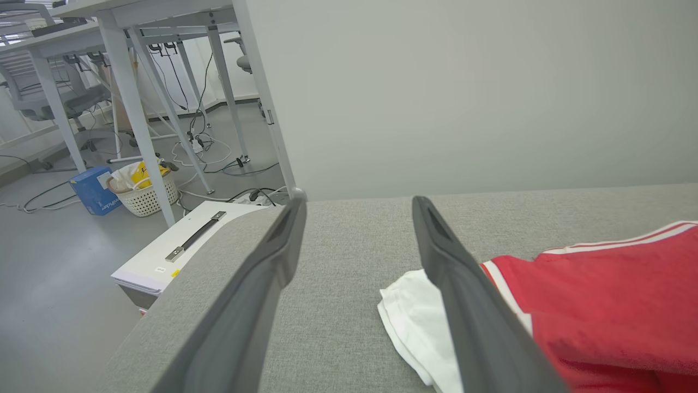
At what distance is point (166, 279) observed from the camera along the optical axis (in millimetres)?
603

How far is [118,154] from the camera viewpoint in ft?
6.27

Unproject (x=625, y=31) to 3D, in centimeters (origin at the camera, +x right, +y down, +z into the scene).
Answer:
(46.8, -26.1, 41.8)

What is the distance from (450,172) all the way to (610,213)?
0.32 meters

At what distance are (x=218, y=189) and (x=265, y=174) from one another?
241 mm

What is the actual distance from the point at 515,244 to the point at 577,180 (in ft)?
1.44

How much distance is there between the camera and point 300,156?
0.67 metres

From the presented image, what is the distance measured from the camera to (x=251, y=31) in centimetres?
52.6

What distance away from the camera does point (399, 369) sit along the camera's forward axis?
7.86 inches

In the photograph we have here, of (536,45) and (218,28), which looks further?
(218,28)

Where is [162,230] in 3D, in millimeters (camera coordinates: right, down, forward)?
(-776, 185, 1097)

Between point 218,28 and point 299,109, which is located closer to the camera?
point 299,109

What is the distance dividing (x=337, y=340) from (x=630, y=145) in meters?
0.69

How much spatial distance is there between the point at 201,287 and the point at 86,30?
1.10 meters

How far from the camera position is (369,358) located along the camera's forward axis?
8.25 inches

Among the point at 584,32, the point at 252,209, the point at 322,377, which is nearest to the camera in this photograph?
the point at 322,377

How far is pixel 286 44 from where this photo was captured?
528 millimetres

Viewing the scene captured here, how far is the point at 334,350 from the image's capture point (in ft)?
0.72

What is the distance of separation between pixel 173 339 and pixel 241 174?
1.27 meters

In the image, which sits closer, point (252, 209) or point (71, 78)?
point (252, 209)

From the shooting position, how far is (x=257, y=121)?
2.34 meters

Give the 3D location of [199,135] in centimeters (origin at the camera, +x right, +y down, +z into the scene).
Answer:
(-114.4, -39.4, 203.2)

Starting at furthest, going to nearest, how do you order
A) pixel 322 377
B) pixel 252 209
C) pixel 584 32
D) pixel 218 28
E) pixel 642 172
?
pixel 218 28 → pixel 252 209 → pixel 642 172 → pixel 584 32 → pixel 322 377
